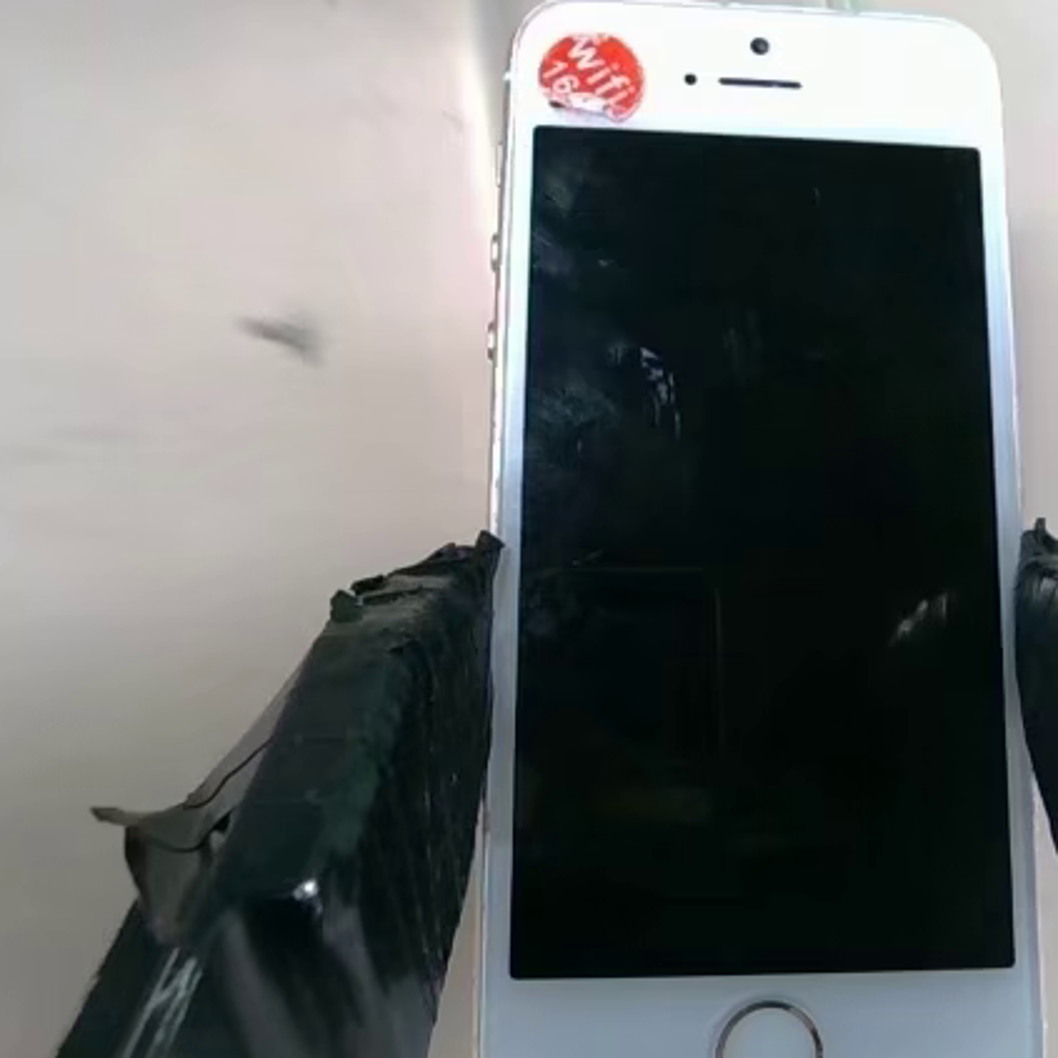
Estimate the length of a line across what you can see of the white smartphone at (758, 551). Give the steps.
True size ≈ 5.1 cm
Edge pixels: (501, 551), (1019, 551)
Size in the image = 1019 - 501 = 518 px
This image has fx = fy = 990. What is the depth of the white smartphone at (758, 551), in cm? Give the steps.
Depth = focal length × true size / size in the image = 990 × 5.1 / 518 = 9.7 cm
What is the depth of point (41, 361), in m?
0.105
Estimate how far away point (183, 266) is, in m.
0.109
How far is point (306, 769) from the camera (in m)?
0.061
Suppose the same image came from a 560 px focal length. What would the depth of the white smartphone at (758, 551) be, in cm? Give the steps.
Depth = focal length × true size / size in the image = 560 × 5.1 / 518 = 5.5 cm
